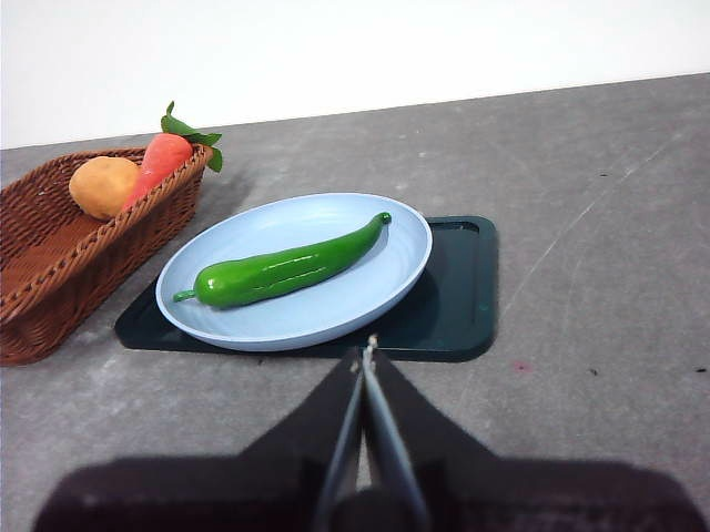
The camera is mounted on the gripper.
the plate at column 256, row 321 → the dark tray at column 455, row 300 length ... 135mm
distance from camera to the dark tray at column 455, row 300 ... 335mm
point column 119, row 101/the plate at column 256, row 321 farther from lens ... point column 119, row 101
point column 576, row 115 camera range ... 588mm
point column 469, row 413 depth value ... 262mm
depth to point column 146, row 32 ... 714mm
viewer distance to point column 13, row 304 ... 301mm
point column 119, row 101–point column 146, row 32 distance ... 122mm
